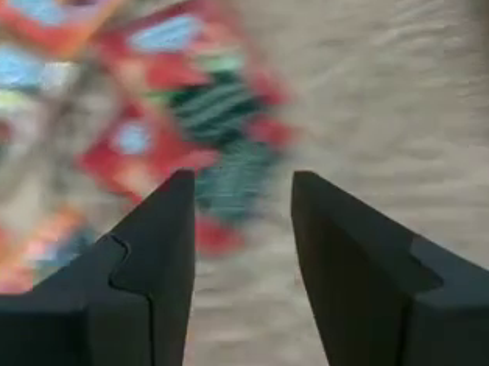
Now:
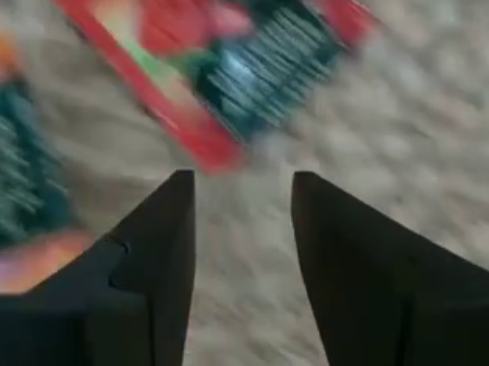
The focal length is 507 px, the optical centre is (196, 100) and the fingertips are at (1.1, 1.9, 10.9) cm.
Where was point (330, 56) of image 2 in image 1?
[270, 160]
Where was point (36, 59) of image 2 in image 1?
[91, 219]
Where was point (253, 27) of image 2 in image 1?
[217, 156]
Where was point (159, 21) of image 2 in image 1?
[159, 171]
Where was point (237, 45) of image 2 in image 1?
[210, 170]
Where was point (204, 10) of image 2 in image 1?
[185, 155]
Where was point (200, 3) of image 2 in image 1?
[181, 153]
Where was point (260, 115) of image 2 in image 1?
[236, 208]
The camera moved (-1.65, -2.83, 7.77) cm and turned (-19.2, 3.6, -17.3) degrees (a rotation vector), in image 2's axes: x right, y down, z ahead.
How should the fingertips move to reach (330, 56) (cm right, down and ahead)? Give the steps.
In image 1: (270, 160)
Lens distortion: small
Corrected for the turn = (270, 160) rotated by (19.2, -3.6, 17.3) degrees = (243, 6)
Parallax in x = 243 − 330 = -87 px
Pixels from centre = 243 − 196 = 47 px
Depth = (focal length × move right − pixels from centre × move ahead) ÷ parallax = (507 × (-1.65) − 47 × 7.77) ÷ (-87) = (-836.55 − 365.19) ÷ (-87) = -1201.74 ÷ (-87) = 13.8 cm
Right of the camera = (x − centre x) × depth ÷ focal length = (330 − 196) × 13.8 ÷ 507 = 3.6 cm
Down from the camera = (y − centre y) × depth ÷ focal length = (56 − 100) × 13.8 ÷ 507 = -1.2 cm
Offset = (right, down, depth) − fingertips = (3.6, -1.2, 13.8) − (1.1, 1.9, 10.9) = (2.5, -3.1, 2.9) cm
If I closed now, would that point be between the fingertips? no
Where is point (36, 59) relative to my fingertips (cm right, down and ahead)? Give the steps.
In image 1: (91, 219)
Lens distortion: small
Corrected for the turn = (91, 219) rotated by (19.2, -3.6, 17.3) degrees = (54, 8)
Parallax in y = 8 − 59 = -51 px
Pixels from centre = 8 − 100 = -92 px
Depth = (focal length × move down − pixels from centre × move ahead) ÷ parallax = (507 × (-2.83) − (-92) × 7.77) ÷ (-51) = (-1434.81 − (-714.84)) ÷ (-51) = -719.97 ÷ (-51) = 14.1 cm
Right of the camera = (x − centre x) × depth ÷ focal length = (36 − 196) × 14.1 ÷ 507 = -4.4 cm
Down from the camera = (y − centre y) × depth ÷ focal length = (59 − 100) × 14.1 ÷ 507 = -1.1 cm
Offset = (right, down, depth) − fingertips = (-4.4, -1.1, 14.1) − (1.1, 1.9, 10.9) = (-5.5, -3.0, 3.2) cm
If I closed now, would that point be between the fingertips? no
